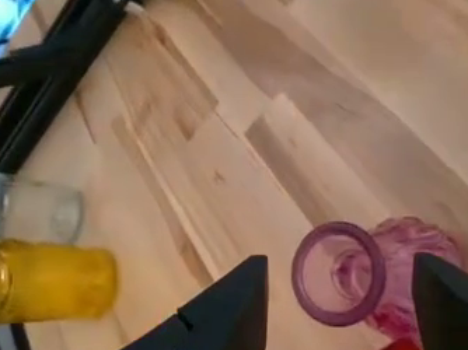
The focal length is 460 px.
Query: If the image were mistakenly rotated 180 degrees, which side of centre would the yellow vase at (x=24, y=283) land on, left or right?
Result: right
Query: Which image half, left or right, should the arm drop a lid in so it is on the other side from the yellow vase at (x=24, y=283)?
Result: right
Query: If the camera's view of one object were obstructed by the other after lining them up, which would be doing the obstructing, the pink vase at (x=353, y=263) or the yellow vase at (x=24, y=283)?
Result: the pink vase
